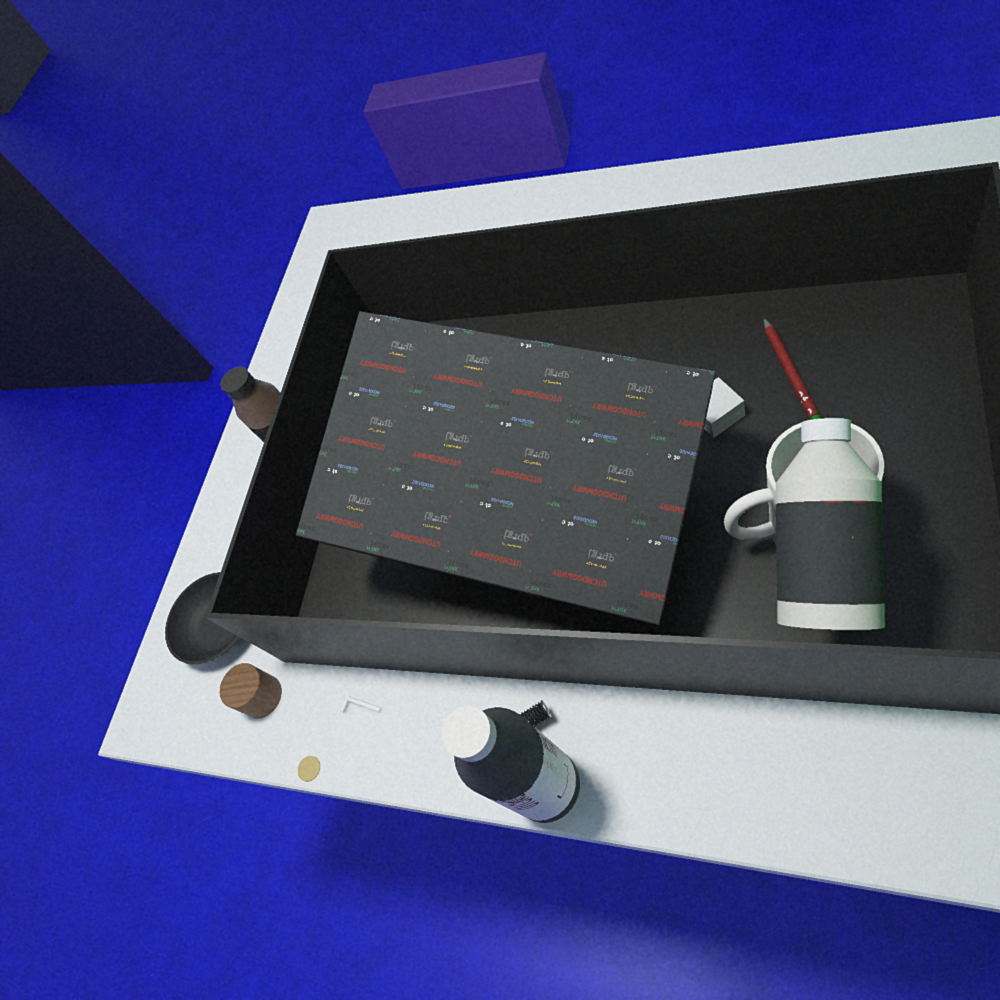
**Question:** Let me know the depth of the bottle at (829, 534). In cm, please. A rough figure will do.
**Answer:** Its depth is about 49 cm.

**Question:** From where the camera is, is the point at (216, 531) the more distant one compared to the cylinder at (250, 690)? (yes/no)
**Answer:** Yes

**Question:** Calculate the distance from the bottle at (829, 534) to the cylinder at (250, 690). In cm, please. A rough figure will do.
**Answer:** approx 49 cm

**Question:** Which sits further from the lens, the pen at (791, 372) or the point at (608, 533)?
**Answer:** The pen at (791, 372), I'd say.

**Question:** What's the depth to the coin at (308, 768) in cm? A rough figure will do.
**Answer:** It's 69 cm away.

